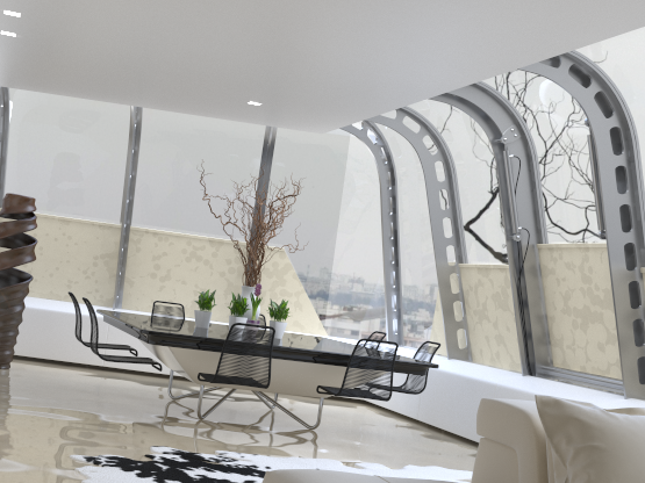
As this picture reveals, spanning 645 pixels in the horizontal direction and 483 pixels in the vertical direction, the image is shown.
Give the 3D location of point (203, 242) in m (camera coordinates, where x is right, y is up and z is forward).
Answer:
(-1.41, -0.01, 12.29)

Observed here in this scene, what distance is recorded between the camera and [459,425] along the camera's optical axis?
9812mm

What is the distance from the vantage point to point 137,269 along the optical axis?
12345 mm

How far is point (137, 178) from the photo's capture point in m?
12.2

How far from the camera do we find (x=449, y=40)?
6.59 m

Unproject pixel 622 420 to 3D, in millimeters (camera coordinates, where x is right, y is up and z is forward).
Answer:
(1074, -644, 3682)

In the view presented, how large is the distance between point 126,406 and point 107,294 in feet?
11.9

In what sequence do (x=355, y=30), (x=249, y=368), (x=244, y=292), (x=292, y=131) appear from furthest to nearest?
(x=292, y=131) → (x=244, y=292) → (x=249, y=368) → (x=355, y=30)

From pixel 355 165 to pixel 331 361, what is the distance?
4411 mm

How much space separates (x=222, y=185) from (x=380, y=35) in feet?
19.0

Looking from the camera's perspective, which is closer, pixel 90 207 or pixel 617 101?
pixel 617 101

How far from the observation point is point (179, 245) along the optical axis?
12288 millimetres

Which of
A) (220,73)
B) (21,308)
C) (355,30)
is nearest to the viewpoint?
(355,30)

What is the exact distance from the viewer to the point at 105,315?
9.77 meters

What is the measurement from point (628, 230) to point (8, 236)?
616 cm

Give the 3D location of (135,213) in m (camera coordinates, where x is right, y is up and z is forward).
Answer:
(-2.22, 0.34, 12.25)

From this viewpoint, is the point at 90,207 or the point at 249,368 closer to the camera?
the point at 249,368

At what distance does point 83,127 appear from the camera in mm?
11971

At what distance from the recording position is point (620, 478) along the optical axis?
3.53 meters

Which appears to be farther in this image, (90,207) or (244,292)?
(90,207)

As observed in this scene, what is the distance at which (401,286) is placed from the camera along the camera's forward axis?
1251 centimetres

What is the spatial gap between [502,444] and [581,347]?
4.88 m

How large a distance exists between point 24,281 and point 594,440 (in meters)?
8.14
